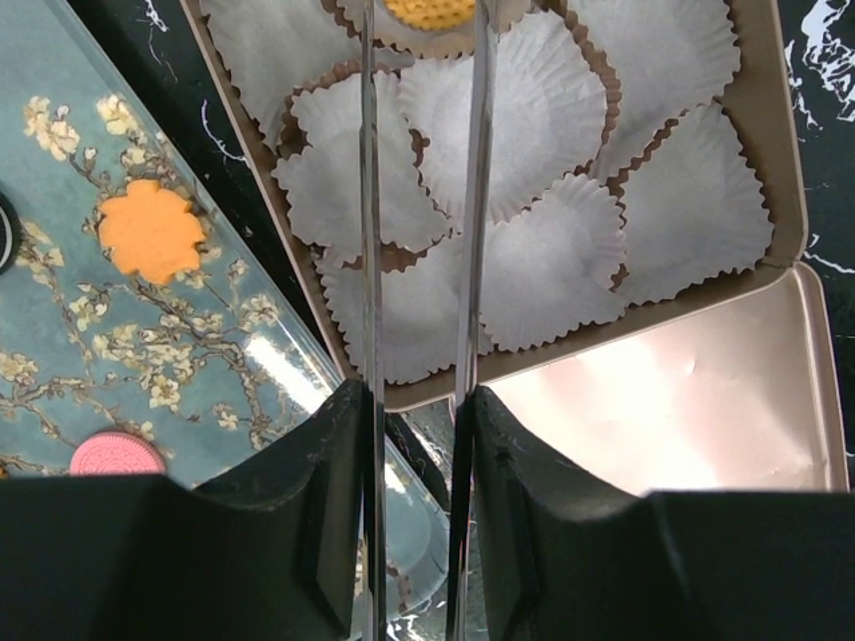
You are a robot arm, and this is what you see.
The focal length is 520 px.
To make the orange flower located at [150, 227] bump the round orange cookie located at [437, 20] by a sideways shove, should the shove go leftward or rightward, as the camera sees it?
Rightward.
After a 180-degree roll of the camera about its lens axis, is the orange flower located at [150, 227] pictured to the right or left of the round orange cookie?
Right.
